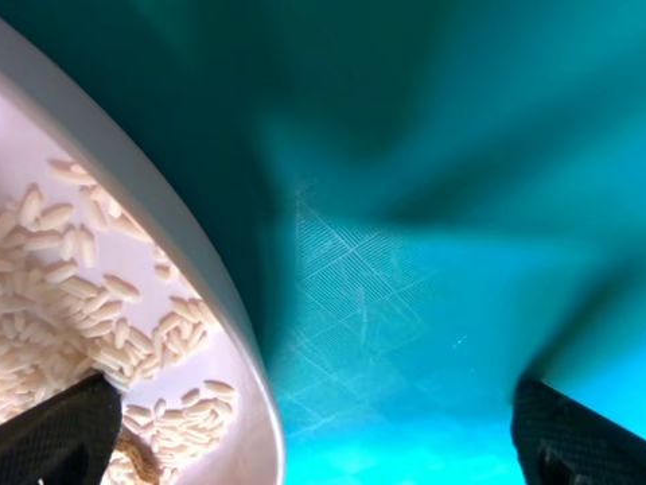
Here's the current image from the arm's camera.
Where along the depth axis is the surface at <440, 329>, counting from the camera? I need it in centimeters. It's 8.6 cm away.
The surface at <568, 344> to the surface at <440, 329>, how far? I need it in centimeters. Close to 2.6 cm.
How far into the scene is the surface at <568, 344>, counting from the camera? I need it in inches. Somewhere near 3.4 in.
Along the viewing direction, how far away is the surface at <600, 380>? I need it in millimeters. 95 mm.
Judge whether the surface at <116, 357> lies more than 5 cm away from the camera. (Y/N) Y
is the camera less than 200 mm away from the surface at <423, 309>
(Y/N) Y
